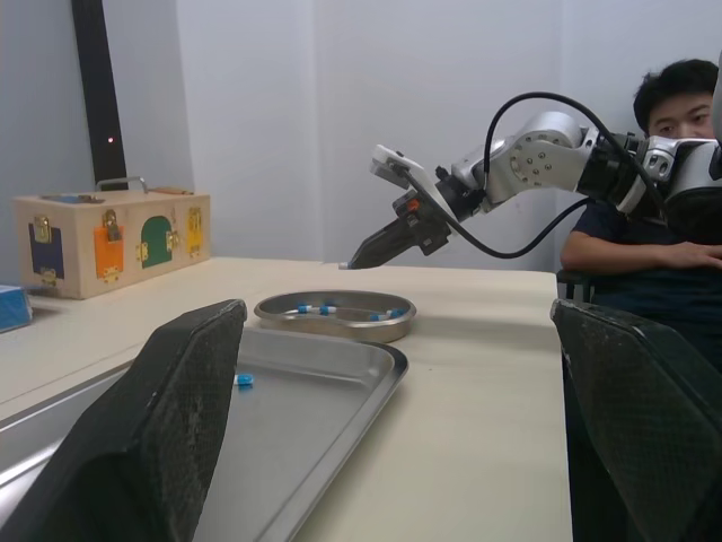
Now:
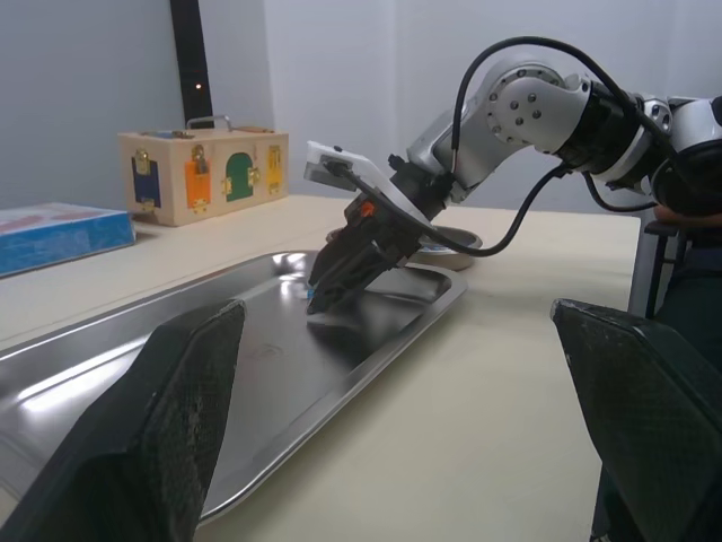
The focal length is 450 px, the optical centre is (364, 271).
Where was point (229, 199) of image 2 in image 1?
[145, 265]
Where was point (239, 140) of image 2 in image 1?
[156, 203]
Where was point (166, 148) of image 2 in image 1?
[71, 213]
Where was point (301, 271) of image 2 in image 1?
hidden
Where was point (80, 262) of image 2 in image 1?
out of view
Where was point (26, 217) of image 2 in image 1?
out of view
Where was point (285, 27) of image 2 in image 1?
[205, 89]
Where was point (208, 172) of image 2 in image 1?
[120, 238]
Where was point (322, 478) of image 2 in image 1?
out of view
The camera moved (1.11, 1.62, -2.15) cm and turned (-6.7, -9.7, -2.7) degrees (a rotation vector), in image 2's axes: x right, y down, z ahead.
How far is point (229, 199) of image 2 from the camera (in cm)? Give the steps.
Match in image 1: (145, 265)
Lens distortion: small
With the camera's turn undone = (145, 265) rotated by (6.7, 9.7, 2.7) degrees = (233, 206)
Disparity in y = 206 − 199 = 7 px, too small to triangulate
Depth ≈ 76.3 cm
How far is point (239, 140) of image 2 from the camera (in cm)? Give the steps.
Match in image 1: (156, 203)
Lens distortion: small
With the camera's turn undone = (156, 203) rotated by (6.7, 9.7, 2.7) degrees = (243, 146)
Disparity in y = 146 − 140 = 6 px, too small to triangulate
Depth ≈ 76.5 cm
